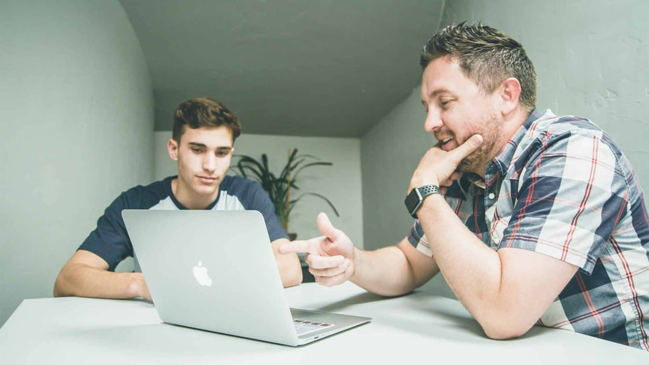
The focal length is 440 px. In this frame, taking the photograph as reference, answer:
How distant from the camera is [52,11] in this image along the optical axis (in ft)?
5.41

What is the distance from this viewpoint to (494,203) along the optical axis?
46.6 inches

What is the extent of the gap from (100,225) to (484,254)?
4.64ft

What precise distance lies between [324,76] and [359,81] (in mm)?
278

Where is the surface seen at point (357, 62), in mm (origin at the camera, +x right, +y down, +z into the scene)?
(236, -846, 3117)

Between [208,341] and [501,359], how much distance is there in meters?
0.50

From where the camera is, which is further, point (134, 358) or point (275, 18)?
point (275, 18)

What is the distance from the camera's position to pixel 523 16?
1.91m

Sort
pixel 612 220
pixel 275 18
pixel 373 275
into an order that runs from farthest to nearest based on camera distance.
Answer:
pixel 275 18, pixel 373 275, pixel 612 220

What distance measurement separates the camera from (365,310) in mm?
1073

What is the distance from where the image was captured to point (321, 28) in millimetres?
2750

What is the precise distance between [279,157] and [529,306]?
3507mm

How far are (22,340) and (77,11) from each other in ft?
4.86

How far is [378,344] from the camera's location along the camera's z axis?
76cm

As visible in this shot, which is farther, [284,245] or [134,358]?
[284,245]

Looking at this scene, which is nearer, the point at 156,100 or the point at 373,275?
the point at 373,275

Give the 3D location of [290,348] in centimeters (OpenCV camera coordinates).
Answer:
(-6, 28, 74)

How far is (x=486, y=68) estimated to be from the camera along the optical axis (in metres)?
1.21

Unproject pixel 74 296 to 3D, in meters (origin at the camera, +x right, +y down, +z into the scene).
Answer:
(-0.77, 0.35, 1.36)

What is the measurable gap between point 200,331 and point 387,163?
3.01 metres

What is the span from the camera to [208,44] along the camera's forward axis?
9.29 ft

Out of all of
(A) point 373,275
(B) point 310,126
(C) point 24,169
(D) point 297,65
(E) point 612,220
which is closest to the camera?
(E) point 612,220

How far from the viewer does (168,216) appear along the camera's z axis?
0.83 m
